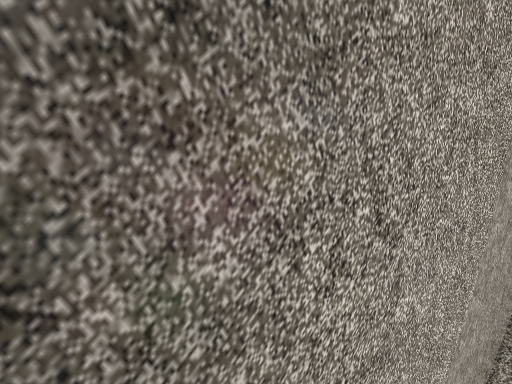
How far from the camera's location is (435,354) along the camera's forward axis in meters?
1.114

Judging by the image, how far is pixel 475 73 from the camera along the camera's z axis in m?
0.907

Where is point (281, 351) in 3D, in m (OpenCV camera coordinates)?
(0.031, 0.191, 0.544)

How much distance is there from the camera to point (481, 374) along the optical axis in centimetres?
170.4

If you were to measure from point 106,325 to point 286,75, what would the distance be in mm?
278

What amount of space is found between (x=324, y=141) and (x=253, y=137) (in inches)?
5.01

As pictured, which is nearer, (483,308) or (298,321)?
(298,321)

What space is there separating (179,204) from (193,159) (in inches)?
1.52

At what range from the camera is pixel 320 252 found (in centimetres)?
56.9

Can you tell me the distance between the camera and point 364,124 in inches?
23.23

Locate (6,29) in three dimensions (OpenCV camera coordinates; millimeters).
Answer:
(-137, -89, 249)

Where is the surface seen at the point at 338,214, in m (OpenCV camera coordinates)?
(0.106, 0.029, 0.585)

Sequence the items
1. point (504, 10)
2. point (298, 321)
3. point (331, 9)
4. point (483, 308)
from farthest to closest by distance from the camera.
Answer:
point (483, 308) > point (504, 10) > point (298, 321) > point (331, 9)

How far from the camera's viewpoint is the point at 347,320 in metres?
0.673

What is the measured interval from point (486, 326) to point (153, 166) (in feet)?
5.229

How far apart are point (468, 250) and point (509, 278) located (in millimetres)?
763

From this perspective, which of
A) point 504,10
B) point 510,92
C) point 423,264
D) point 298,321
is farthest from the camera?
point 510,92

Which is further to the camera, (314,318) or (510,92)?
(510,92)

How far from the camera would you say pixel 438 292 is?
1022 mm

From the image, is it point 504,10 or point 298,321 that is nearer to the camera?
point 298,321

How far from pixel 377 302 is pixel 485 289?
2.852 ft

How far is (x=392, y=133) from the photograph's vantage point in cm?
66.2

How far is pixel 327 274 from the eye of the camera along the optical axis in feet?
1.952
